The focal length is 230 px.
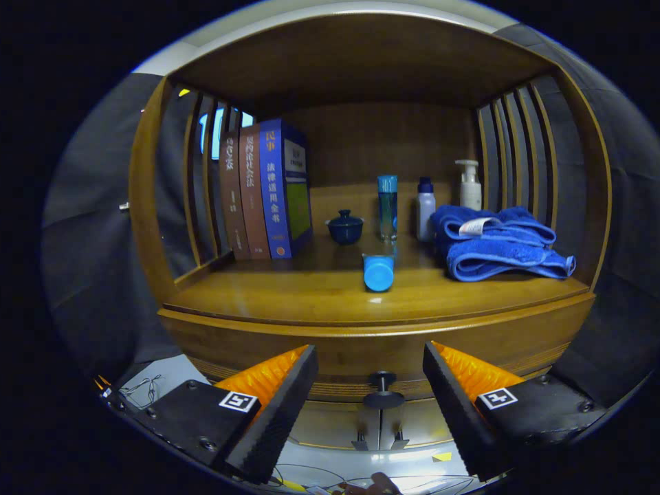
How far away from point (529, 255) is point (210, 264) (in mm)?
429

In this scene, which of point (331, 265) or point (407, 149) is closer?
point (331, 265)

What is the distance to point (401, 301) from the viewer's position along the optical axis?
198mm

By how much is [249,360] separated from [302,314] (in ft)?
0.276

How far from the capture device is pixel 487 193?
390mm

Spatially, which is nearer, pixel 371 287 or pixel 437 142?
pixel 371 287

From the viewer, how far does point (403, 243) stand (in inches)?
15.44

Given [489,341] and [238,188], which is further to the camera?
[238,188]

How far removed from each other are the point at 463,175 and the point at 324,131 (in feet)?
1.063

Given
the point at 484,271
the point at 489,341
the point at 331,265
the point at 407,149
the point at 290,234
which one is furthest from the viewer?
the point at 407,149

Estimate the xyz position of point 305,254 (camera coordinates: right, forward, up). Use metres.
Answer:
(-0.042, 0.383, -0.012)

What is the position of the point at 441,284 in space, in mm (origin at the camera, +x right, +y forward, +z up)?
(118, 216, -46)

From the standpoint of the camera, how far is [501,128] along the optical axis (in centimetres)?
28.5

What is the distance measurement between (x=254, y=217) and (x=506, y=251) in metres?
0.361

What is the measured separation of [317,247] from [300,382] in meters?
0.320

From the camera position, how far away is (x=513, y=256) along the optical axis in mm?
181

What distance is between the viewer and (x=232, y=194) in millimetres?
349

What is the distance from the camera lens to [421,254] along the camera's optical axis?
0.320m

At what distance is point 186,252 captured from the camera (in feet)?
3.186

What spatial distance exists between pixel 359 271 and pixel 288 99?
432 millimetres

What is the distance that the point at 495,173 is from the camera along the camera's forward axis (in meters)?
0.359

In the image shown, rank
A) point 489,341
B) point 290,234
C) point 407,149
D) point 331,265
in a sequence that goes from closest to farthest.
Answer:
point 489,341
point 331,265
point 290,234
point 407,149

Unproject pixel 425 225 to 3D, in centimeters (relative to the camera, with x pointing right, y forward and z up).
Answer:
(17.1, 37.7, 4.8)
